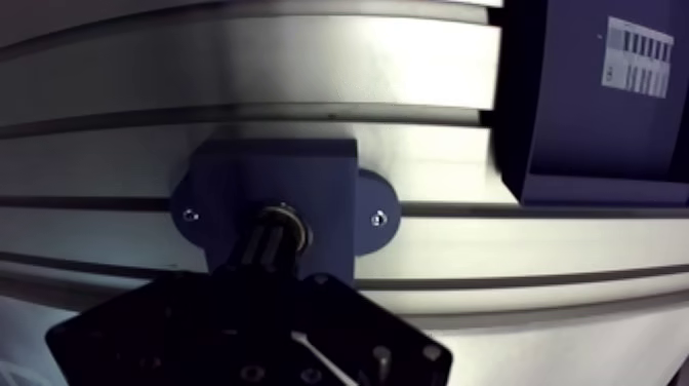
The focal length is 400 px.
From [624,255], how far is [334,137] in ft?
0.684

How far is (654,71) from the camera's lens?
0.152m

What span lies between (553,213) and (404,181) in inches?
3.65

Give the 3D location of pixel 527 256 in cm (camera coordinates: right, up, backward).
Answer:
(11.1, -3.1, -21.4)

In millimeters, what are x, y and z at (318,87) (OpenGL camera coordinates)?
(-10, 52, -173)

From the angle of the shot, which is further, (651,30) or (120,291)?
(120,291)

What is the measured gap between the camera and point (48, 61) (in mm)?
163

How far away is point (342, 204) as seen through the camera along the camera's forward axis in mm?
173

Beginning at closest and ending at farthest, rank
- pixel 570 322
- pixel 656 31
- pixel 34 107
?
pixel 656 31 < pixel 34 107 < pixel 570 322

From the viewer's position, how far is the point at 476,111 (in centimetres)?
18.3

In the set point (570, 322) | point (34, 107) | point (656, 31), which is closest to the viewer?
point (656, 31)

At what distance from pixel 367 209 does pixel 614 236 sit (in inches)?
6.49

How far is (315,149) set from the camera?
0.170 meters

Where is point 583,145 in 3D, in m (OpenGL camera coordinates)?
(0.127, 0.030, -0.175)

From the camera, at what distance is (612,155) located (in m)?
0.176

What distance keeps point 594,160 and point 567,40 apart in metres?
0.067

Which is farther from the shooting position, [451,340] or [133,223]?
[451,340]

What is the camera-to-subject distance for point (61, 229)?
21.3 cm

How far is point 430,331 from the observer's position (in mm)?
230

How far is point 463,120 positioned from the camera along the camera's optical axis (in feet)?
0.607

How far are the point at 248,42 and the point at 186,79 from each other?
0.117ft

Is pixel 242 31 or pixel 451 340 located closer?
pixel 242 31

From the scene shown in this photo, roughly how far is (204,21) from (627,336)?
13.84 inches
